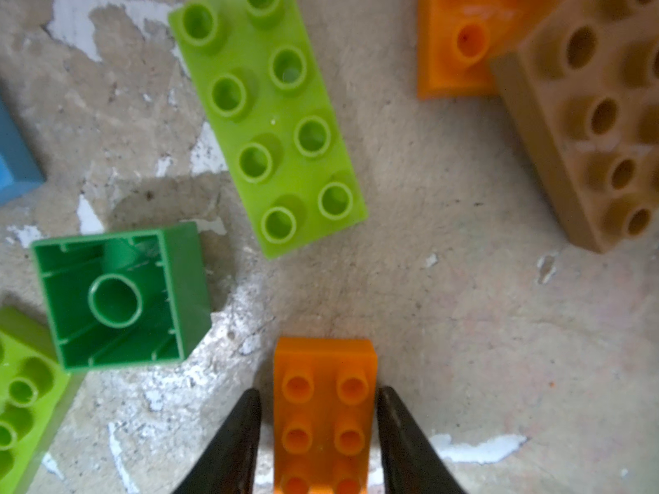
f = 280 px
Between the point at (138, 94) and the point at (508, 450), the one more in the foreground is the point at (138, 94).
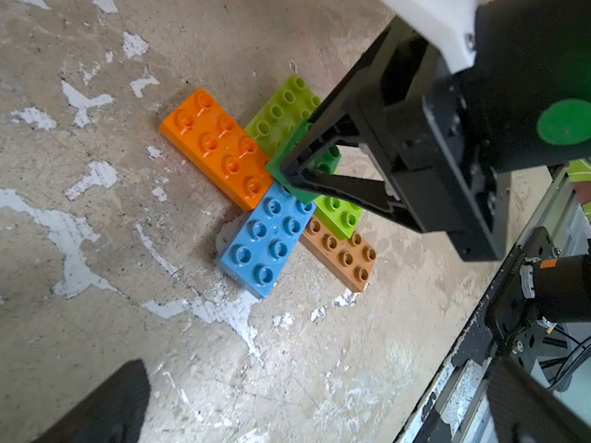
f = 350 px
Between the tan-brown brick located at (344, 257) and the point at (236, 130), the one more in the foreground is the point at (236, 130).
